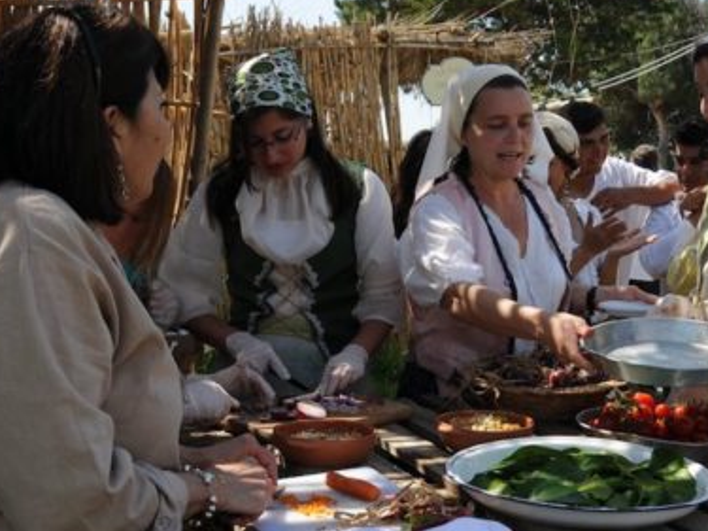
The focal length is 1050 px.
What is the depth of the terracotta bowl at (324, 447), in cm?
240.8
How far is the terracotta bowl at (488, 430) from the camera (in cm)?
249.0
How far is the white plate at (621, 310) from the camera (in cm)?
318.0
